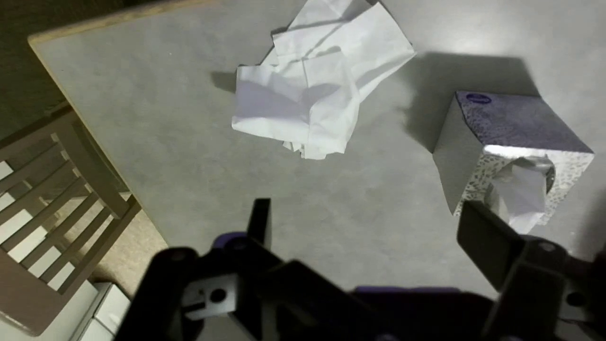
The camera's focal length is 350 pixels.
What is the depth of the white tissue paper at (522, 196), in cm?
35.0
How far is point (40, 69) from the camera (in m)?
1.432
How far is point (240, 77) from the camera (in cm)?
48.6
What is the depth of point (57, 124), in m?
0.873
